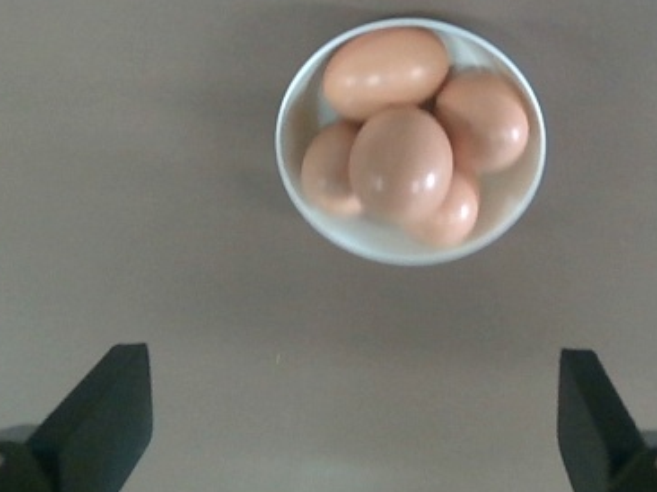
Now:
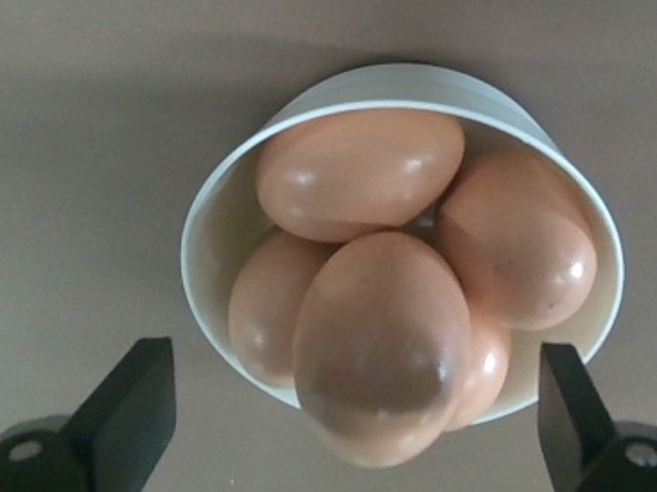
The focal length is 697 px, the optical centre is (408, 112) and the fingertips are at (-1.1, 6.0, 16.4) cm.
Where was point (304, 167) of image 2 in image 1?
[353, 68]
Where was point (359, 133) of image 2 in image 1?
[387, 46]
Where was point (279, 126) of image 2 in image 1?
[340, 39]
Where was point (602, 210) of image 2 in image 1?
[533, 100]
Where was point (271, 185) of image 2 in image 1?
[333, 81]
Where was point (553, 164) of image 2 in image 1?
[505, 74]
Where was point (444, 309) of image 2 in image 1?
[437, 148]
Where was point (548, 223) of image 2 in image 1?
[500, 103]
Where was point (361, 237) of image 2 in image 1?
[388, 109]
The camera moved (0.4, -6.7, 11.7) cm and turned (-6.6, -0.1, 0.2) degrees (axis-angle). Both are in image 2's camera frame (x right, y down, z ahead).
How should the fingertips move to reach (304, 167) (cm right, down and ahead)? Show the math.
In image 1: (353, 68)
Lens distortion: small
Without the rotation = (353, 68) rotated by (6.6, 0.1, -0.2) degrees = (353, -13)
Disparity in y = -13 - 167 = -180 px
Pixels from centre = -13 - 112 = -125 px
Depth = (focal length * move down - pixels from centre * move ahead) / disparity = (697 * (-6.7) - (-125) * 11.7) / (-180) = (-4669.9 - (-1462.5)) / (-180) = -3207.4 / (-180) = 17.8 cm
Right of the camera = (x - centre x) * depth / focal length = (304 - 408) * 17.8 / 697 = -2.7 cm
Down from the camera = (y - centre y) * depth / focal length = (167 - 112) * 17.8 / 697 = 1.4 cm
Offset = (right, down, depth) - fingertips = (-2.7, 1.4, 17.8) - (-1.1, 6.0, 16.4) = (-1.6, -4.6, 1.4) cm
Would closing now pinch that exact spot? no
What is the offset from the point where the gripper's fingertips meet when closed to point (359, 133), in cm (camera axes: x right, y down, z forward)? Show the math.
In image 1: (387, 46)
Lens distortion: small
Without the rotation = (387, 46) rotated by (6.6, 0.1, -0.2) degrees = (387, -36)
Disparity in y = -36 - 133 = -169 px
Pixels from centre = -36 - 112 = -148 px
Depth = (focal length * move down - pixels from centre * move ahead) / disparity = (697 * (-6.7) - (-148) * 11.7) / (-169) = (-4669.9 - (-1731.6)) / (-169) = -2938.3 / (-169) = 17.4 cm
Right of the camera = (x - centre x) * depth / focal length = (359 - 408) * 17.4 / 697 = -1.2 cm
Down from the camera = (y - centre y) * depth / focal length = (133 - 112) * 17.4 / 697 = 0.5 cm
Offset = (right, down, depth) - fingertips = (-1.2, 0.5, 17.4) - (-1.1, 6.0, 16.4) = (-0.1, -5.5, 1.0) cm
Would closing now pinch that exact spot? no
